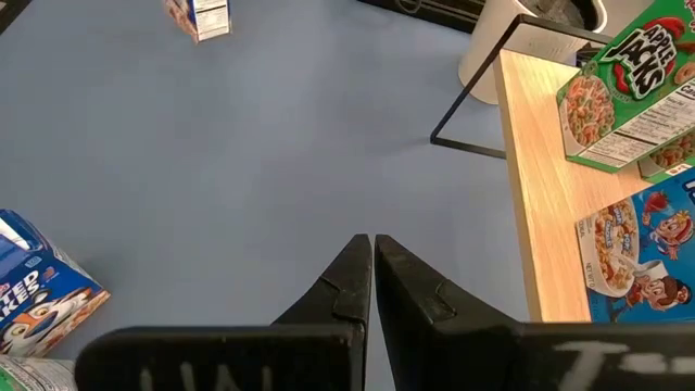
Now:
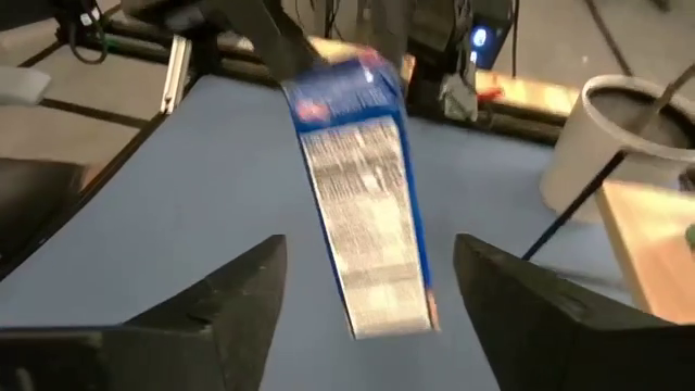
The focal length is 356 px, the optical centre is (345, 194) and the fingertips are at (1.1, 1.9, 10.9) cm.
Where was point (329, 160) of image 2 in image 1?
out of view
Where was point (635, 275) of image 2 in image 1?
[511, 130]
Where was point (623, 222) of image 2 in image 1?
[510, 83]
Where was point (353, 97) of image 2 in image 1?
out of view
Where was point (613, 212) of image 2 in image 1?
[503, 75]
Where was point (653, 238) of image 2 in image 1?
[531, 96]
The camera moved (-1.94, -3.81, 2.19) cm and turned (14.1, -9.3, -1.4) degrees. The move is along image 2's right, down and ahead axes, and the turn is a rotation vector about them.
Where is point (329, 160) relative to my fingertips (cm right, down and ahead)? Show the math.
Same point in image 1: out of view, so can't triangulate
Estimated depth ≈ 13.6 cm
Right of the camera = (x - centre x) * depth / focal length = (329 - 345) * 13.6 / 356 = -0.6 cm
Down from the camera = (y - centre y) * depth / focal length = (160 - 194) * 13.6 / 356 = -1.3 cm
From the fingertips = (right, down, depth) - fingertips = (-0.6, -1.3, 13.6) - (1.1, 1.9, 10.9) = (-1.7, -3.2, 2.7) cm
Is that point where the fingertips would close? no
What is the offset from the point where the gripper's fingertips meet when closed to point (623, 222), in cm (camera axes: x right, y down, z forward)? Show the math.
Same point in image 1: (510, 83)
Lens distortion: small
Without the rotation = (510, 83) rotated by (-14.1, 9.3, 1.4) degrees = (579, 173)
Parallax in y = 173 - 222 = -49 px
Pixels from centre = 173 - 194 = -21 px
Depth = (focal length * move down - pixels from centre * move ahead) / parallax = (356 * (-3.81) - (-21) * 2.19) / (-49) = (-1356.36 - (-45.99)) / (-49) = -1310.37 / (-49) = 26.7 cm
Right of the camera ≈ 21.3 cm
Down from the camera ≈ 2.1 cm
From the fingertips = (right, down, depth) - fingertips = (21.3, 2.1, 26.7) - (1.1, 1.9, 10.9) = (20.2, 0.2, 15.8) cm
Is that point where the fingertips would close? no
